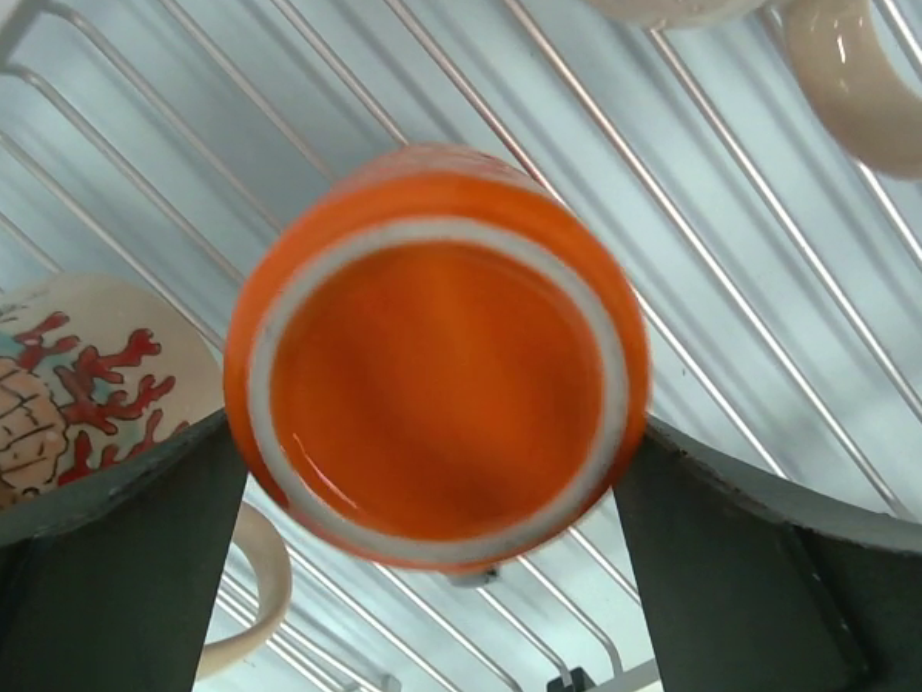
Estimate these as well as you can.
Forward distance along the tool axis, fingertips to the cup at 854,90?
43mm

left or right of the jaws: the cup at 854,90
right

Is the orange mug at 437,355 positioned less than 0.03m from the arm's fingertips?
no

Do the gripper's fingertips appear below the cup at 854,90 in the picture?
yes

